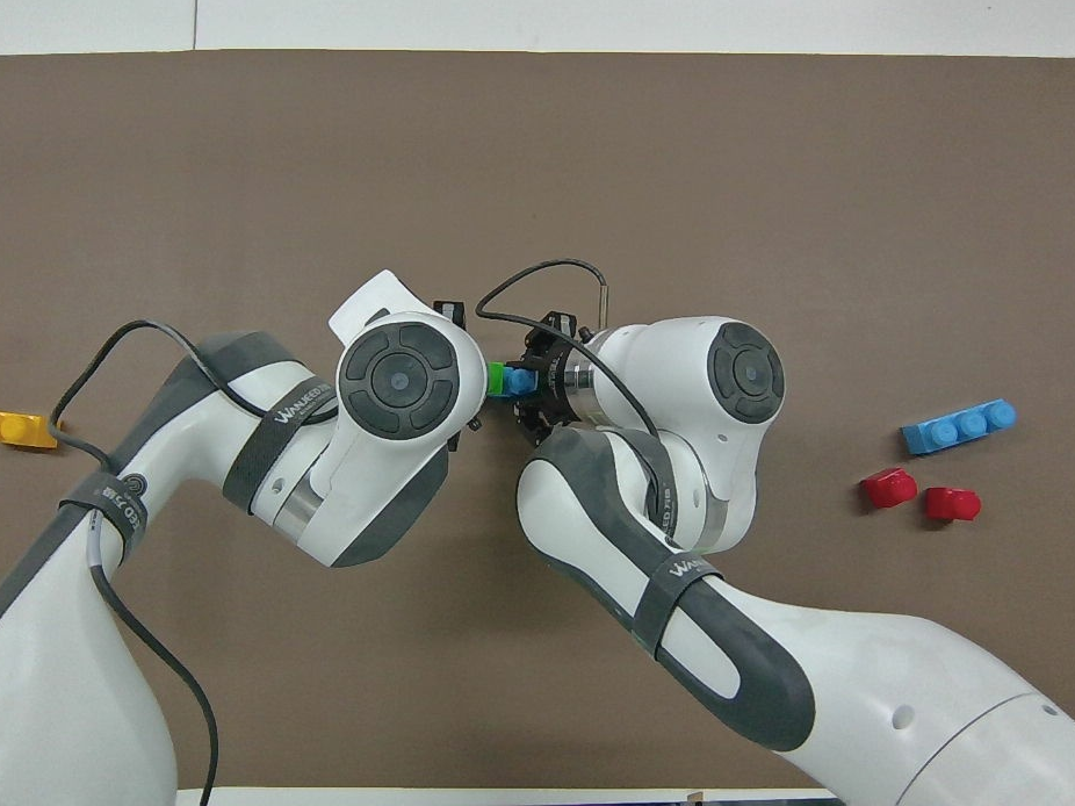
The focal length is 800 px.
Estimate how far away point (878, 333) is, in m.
0.866
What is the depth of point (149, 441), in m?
0.459
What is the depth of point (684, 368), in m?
0.539
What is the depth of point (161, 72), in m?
0.892
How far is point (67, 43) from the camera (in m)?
0.907
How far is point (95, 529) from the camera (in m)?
0.419
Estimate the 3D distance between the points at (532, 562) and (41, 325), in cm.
59.5
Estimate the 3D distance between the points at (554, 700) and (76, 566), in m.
0.540
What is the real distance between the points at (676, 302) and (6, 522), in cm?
75.3
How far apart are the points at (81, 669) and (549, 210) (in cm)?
65.1
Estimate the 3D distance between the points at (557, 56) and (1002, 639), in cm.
78.8
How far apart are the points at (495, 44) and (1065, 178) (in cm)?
65.2
